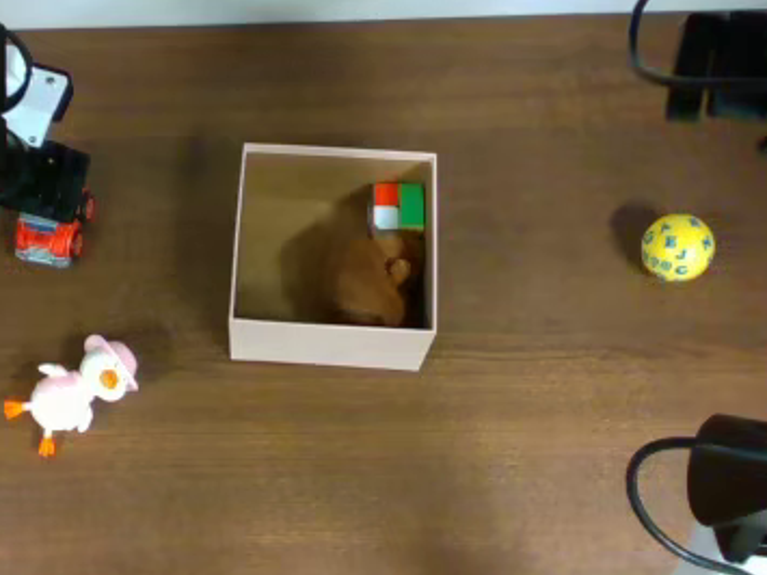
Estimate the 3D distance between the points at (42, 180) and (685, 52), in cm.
51.3
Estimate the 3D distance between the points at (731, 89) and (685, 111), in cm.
3.4
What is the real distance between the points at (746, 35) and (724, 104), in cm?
4.4
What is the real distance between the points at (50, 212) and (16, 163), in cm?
6.5
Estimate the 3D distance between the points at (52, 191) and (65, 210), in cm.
2.6
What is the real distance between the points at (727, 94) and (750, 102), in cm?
1.5
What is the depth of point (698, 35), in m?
0.637
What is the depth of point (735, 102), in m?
0.617
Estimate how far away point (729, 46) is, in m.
0.616
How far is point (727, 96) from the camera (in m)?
0.617
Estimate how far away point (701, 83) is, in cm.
63.8
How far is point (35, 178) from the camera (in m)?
0.857
